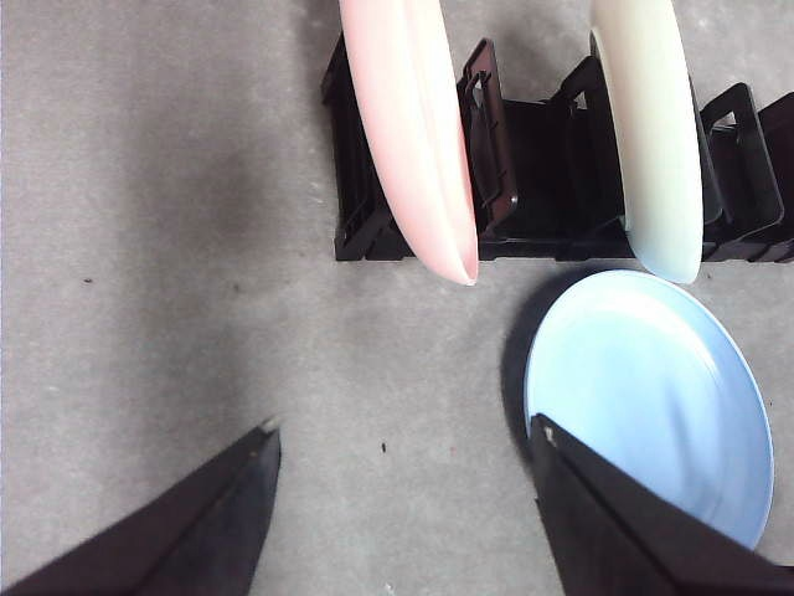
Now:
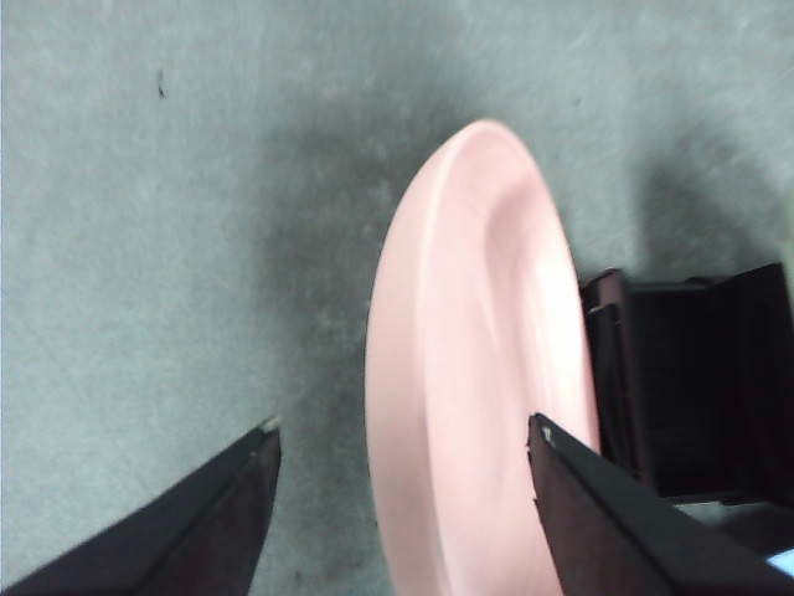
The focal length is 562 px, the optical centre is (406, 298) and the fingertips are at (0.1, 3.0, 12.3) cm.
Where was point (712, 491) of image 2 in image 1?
[548, 241]
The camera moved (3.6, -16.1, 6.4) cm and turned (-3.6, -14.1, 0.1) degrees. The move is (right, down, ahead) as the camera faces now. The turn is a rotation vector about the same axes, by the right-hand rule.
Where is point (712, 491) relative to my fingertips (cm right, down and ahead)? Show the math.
In image 1: (548, 241)
Lens distortion: small
Without the rotation = (548, 241) rotated by (3.6, 14.1, -0.1) degrees = (710, 197)
Parallax in y = 197 − 491 = -294 px
Pixels from centre = 197 − 298 = -101 px
Depth = (focal length × move down − pixels from centre × move ahead) ÷ parallax = (562 × (-16.1) − (-101) × 6.4) ÷ (-294) = (-9048.2 − (-646.4)) ÷ (-294) = -8401.8 ÷ (-294) = 28.6 cm
Right of the camera = (x − centre x) × depth ÷ focal length = (712 − 406) × 28.6 ÷ 562 = 15.6 cm
Down from the camera = (y − centre y) × depth ÷ focal length = (491 − 298) × 28.6 ÷ 562 = 9.8 cm
From the fingertips = (right, down, depth) − fingertips = (15.6, 9.8, 28.6) − (0.1, 3.0, 12.3) = (15.5, 6.8, 16.3) cm
Between the fingers? no
